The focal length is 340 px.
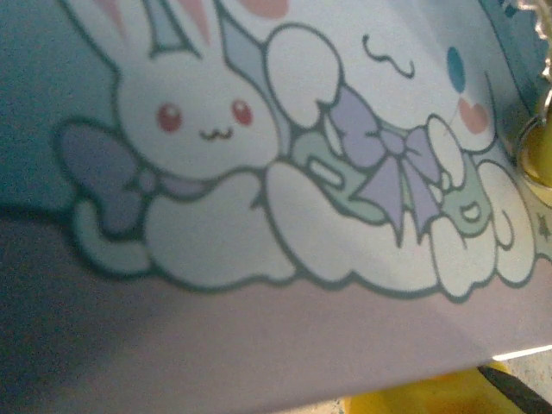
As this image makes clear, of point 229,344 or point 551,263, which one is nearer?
point 229,344

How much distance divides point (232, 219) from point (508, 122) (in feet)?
0.204

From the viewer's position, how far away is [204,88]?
0.031 metres

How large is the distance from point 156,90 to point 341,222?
2.3 centimetres

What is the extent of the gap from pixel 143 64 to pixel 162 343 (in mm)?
23

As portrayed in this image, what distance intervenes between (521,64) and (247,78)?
0.073 metres

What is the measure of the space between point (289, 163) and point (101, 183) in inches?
0.70

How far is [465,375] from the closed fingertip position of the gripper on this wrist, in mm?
47

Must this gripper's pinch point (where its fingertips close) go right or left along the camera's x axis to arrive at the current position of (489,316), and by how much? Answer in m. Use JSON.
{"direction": "right", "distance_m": 0.031}

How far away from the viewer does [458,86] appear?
0.056 m

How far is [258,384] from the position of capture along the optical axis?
2.9 cm

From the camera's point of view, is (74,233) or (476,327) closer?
(74,233)

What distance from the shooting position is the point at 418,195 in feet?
0.152

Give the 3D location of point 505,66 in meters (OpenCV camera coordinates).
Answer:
(0.048, -0.029, 0.069)

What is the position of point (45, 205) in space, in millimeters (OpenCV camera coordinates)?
(-17, 0, 25)

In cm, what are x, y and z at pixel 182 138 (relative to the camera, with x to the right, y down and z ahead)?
(-0.8, -0.6, 2.9)

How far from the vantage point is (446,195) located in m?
0.050

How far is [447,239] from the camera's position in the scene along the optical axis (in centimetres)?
4.8

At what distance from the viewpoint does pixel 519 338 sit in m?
0.054

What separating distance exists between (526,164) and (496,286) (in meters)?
0.025

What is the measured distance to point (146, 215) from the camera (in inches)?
1.05

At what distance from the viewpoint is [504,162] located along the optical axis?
0.060 metres

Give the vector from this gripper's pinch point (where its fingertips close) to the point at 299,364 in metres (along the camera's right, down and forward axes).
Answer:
(0.001, -0.020, -0.062)
